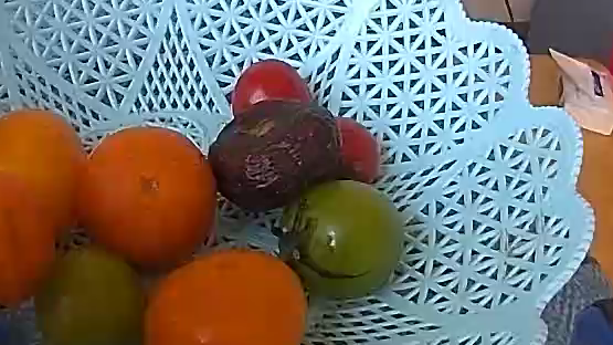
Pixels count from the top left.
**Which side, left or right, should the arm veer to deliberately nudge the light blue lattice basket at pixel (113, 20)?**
left

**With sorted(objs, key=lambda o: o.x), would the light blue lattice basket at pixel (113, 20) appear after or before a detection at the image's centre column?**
before

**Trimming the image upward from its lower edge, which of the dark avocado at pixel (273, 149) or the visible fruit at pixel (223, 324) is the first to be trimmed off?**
the visible fruit

